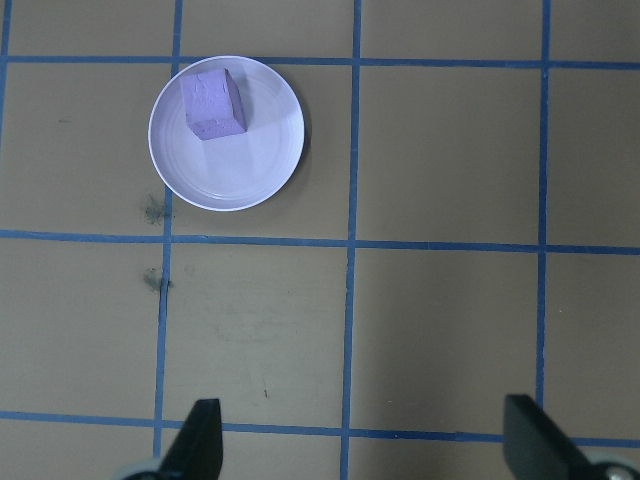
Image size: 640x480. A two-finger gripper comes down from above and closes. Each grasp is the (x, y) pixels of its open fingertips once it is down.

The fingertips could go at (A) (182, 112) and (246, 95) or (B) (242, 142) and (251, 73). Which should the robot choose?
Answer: A

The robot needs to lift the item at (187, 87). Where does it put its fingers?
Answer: [[183, 112], [246, 100]]

